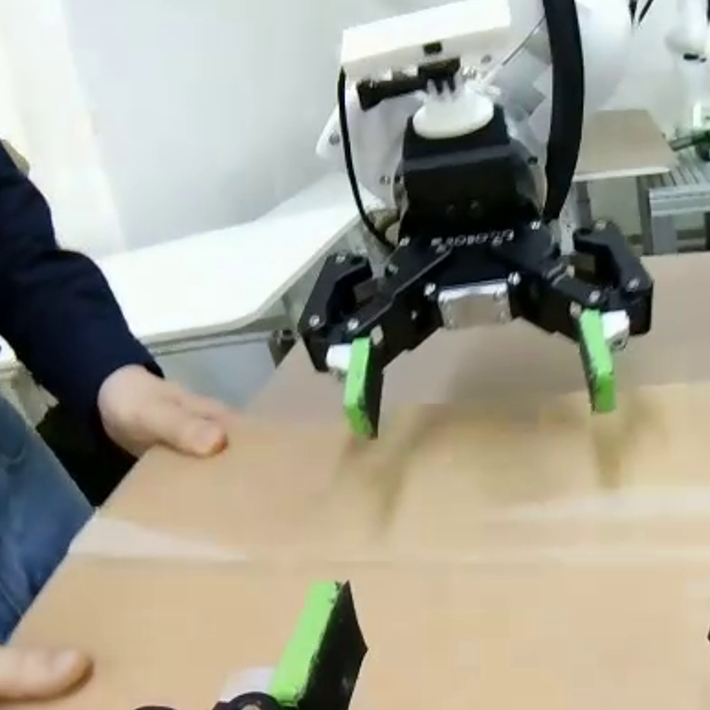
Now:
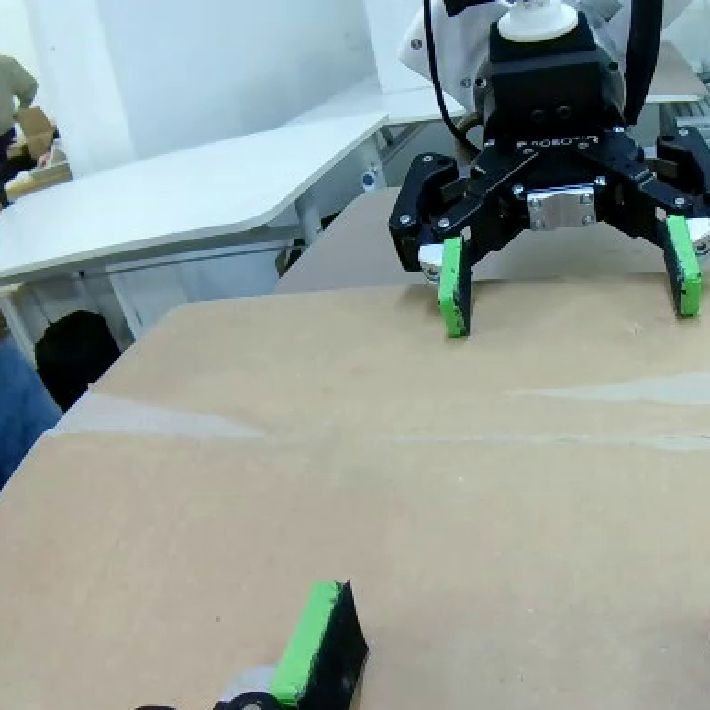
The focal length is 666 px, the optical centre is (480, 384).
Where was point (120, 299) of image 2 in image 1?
hidden
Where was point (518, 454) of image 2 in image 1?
[453, 571]
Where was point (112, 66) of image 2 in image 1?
[102, 158]
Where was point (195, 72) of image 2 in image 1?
[182, 161]
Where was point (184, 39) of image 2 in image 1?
[170, 128]
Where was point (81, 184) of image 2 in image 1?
hidden
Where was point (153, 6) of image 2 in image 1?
[139, 96]
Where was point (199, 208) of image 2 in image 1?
[189, 305]
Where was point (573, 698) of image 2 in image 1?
out of view
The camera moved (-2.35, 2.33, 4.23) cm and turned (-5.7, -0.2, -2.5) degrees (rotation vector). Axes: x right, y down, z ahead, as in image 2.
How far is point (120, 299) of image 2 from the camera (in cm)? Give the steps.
Same point in image 1: hidden, so can't triangulate
Depth by eye ~ 152.2 cm
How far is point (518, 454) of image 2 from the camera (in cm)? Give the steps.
Same point in image 1: (453, 571)
Lens distortion: small
Corrected for the turn = (453, 571) rotated by (5.7, 0.2, 2.5) degrees = (449, 500)
Parallax in x = 449 - 518 = -69 px
Pixels from centre = 449 - 480 = -31 px
Depth = (focal length * move right - pixels from centre * move ahead) / parallax = (666 * (-2.35) - (-31) * 4.23) / (-69) = (-1565.1 - (-131.13)) / (-69) = -1433.97 / (-69) = 20.8 cm
